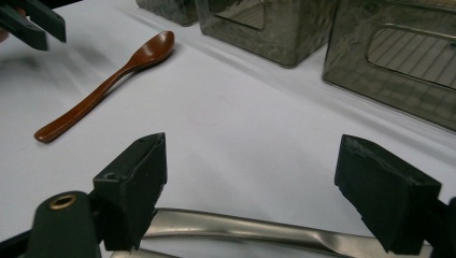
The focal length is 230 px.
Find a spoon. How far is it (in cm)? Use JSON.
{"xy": [154, 51], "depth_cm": 26.6}
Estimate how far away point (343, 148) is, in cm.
9.1
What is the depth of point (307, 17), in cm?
21.1
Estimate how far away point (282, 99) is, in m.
0.205
